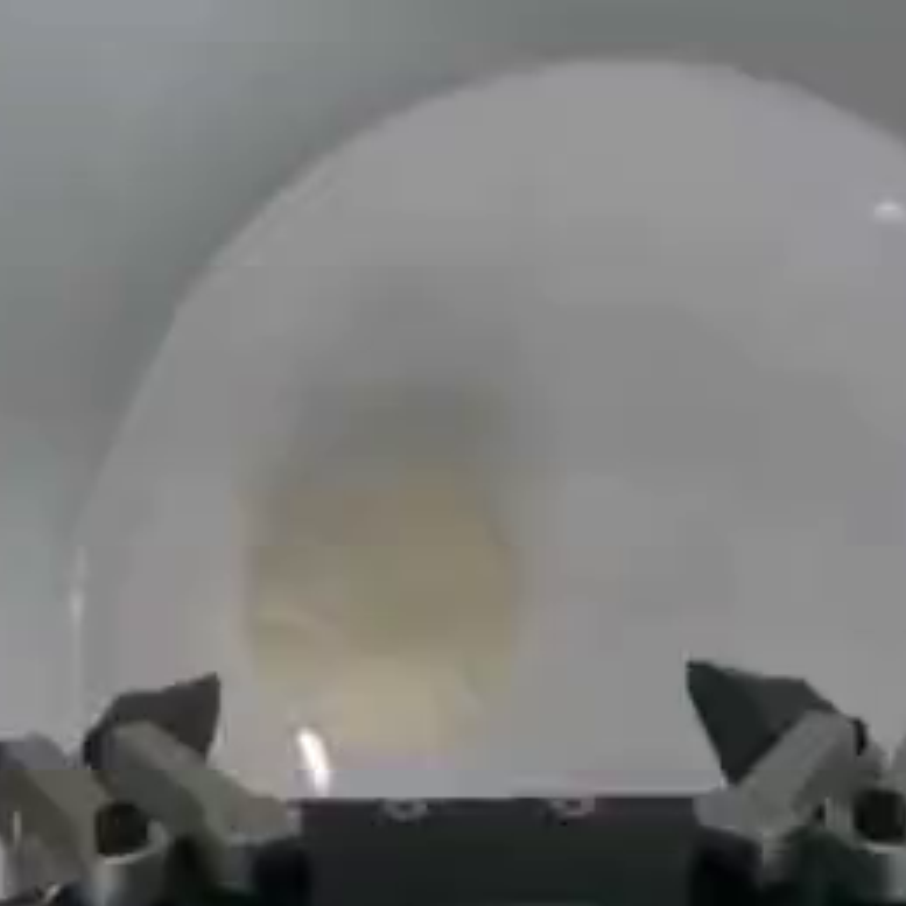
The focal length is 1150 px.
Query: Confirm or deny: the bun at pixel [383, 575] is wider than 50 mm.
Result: yes
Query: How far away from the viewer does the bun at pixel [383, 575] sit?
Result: Roughly 32.4 cm.
